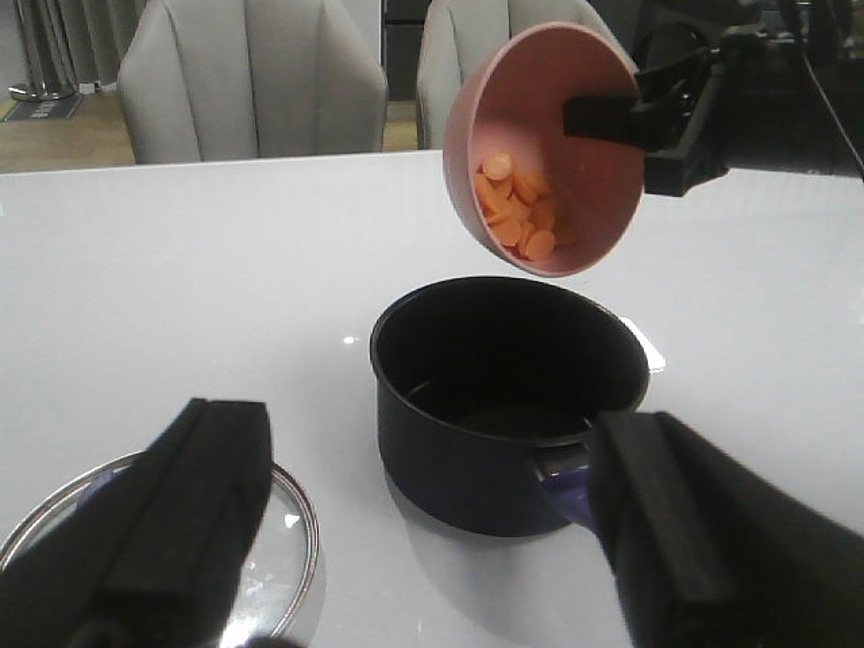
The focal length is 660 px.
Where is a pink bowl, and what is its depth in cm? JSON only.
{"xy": [505, 108], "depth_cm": 37.7}
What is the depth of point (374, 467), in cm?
43.5
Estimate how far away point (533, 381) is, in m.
0.495
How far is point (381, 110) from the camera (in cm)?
127.0
